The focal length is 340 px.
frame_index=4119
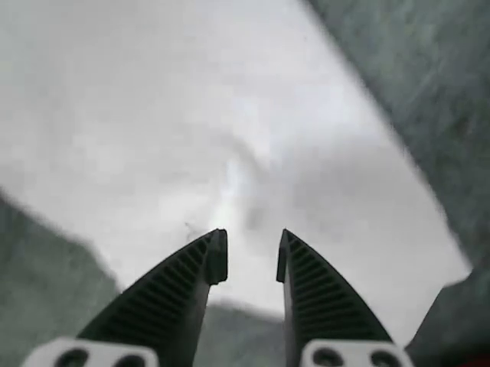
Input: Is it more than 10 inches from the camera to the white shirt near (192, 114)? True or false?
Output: False.
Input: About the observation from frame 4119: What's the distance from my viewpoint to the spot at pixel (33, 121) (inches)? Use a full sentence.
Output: The z-distance from the camera to the spot at pixel (33, 121) is 5.7 inches.
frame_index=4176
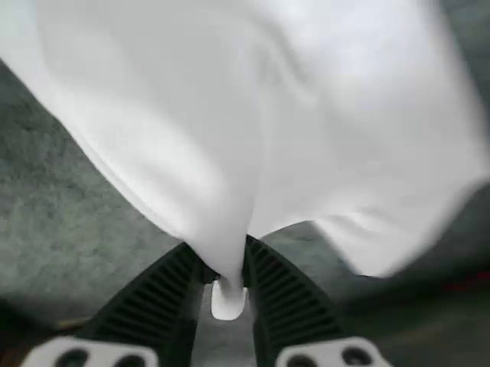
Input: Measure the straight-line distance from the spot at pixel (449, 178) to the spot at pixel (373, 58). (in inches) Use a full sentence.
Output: The spot at pixel (449, 178) and the spot at pixel (373, 58) are 3.1 inches apart.
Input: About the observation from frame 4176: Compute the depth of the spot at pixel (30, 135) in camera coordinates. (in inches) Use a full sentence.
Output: Relative to the camera, the spot at pixel (30, 135) sits at a depth of 7.1 inches.
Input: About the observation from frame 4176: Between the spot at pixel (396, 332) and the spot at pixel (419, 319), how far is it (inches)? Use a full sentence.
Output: The distance from the spot at pixel (419, 319) to the spot at pixel (396, 332) is 0.6 inches.
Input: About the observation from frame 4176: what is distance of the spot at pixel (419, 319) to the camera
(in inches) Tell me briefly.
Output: The spot at pixel (419, 319) sits 8.0 inches from the camera.
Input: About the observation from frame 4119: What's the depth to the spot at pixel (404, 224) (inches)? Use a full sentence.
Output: From the lens, the spot at pixel (404, 224) is about 6.4 inches away.
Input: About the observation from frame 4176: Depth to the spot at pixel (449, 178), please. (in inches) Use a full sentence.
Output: Relative to the camera, the spot at pixel (449, 178) sits at a depth of 6.9 inches.
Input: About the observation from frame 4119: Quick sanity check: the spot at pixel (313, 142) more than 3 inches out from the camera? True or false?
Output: True.
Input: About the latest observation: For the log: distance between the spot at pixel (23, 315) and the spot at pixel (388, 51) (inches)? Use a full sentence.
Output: The vector from the spot at pixel (23, 315) to the spot at pixel (388, 51) has a length of 12.0 inches.
